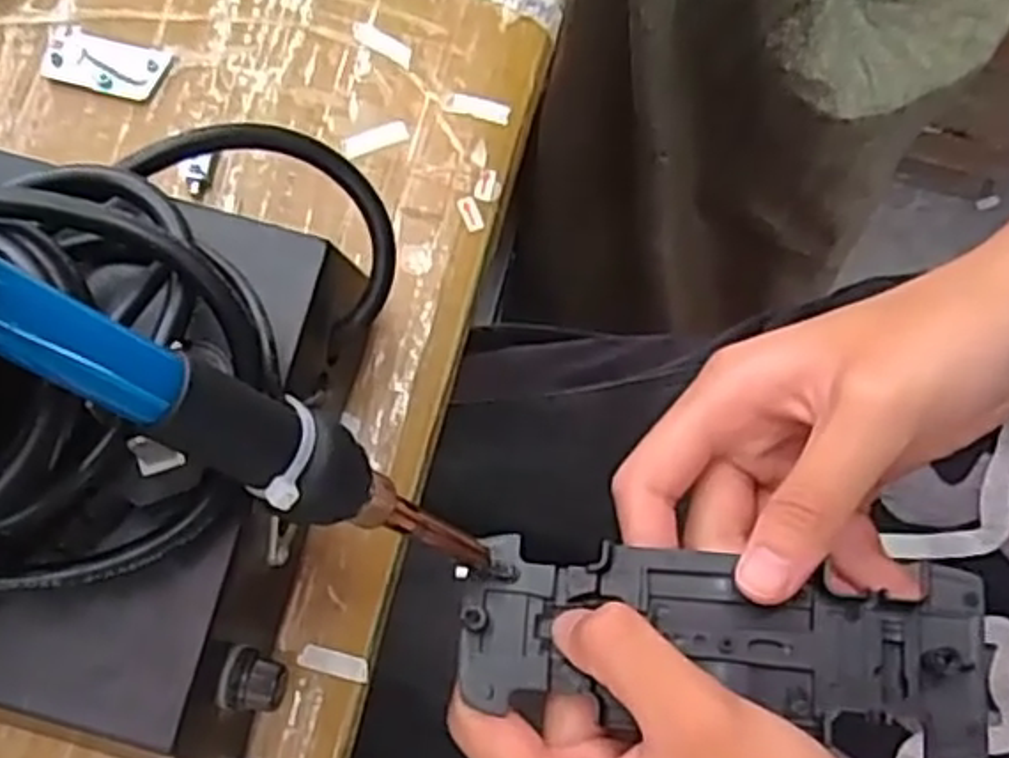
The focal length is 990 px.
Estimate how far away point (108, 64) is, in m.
0.291
